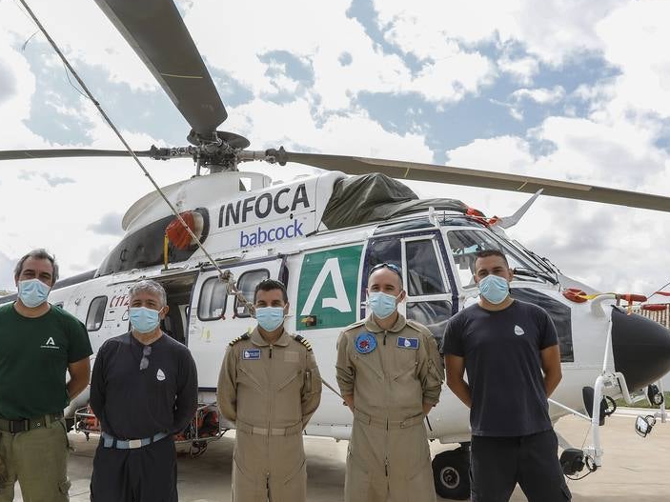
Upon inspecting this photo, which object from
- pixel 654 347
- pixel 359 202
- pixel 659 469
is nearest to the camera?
pixel 654 347

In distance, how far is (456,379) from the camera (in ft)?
12.1

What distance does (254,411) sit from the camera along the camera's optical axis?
11.3 feet

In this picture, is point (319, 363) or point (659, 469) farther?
point (659, 469)

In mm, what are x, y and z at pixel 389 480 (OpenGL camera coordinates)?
(294, -1277, -3321)

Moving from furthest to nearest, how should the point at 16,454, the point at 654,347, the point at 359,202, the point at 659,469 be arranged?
the point at 659,469
the point at 359,202
the point at 654,347
the point at 16,454

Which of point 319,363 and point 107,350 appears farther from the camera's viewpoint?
point 319,363

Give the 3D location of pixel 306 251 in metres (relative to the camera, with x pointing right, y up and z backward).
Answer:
(-0.32, -0.02, -6.37)

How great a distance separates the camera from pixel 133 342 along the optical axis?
3537mm

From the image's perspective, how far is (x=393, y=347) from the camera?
138 inches

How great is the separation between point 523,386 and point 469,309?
1.83 feet

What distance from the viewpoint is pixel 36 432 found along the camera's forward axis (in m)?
3.18

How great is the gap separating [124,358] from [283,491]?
1205 millimetres

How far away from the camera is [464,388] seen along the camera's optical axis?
3.69m

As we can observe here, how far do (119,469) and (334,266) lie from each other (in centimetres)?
323

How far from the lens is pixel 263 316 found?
3566 millimetres

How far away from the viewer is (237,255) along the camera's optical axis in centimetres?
721

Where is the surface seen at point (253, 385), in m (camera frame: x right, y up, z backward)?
(-0.48, -0.79, -3.48)

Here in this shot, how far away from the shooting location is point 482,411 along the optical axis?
11.0 ft

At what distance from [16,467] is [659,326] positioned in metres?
5.03

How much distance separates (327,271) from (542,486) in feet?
10.6

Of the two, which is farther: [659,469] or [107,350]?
[659,469]

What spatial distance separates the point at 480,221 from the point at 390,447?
10.4 ft
